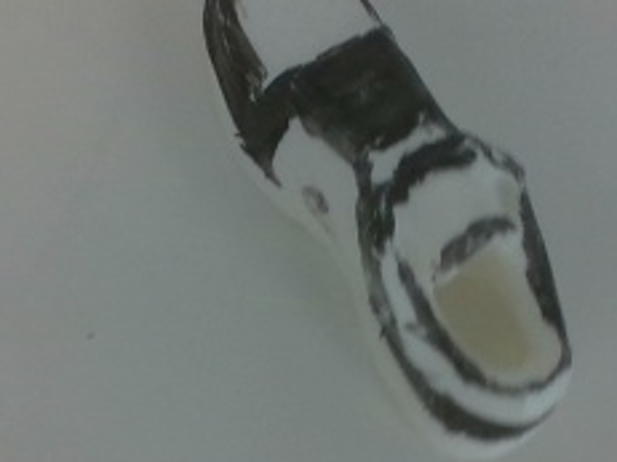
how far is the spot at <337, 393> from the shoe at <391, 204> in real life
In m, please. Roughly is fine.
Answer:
0.08 metres
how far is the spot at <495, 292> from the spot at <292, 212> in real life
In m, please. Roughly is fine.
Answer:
0.08 metres
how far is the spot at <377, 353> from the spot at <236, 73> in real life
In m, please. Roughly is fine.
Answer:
0.09 metres
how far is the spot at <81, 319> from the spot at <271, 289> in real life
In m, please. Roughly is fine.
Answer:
0.06 metres
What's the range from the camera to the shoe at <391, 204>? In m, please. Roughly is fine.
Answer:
0.31 metres
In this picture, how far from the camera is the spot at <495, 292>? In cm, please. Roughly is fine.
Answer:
31 centimetres
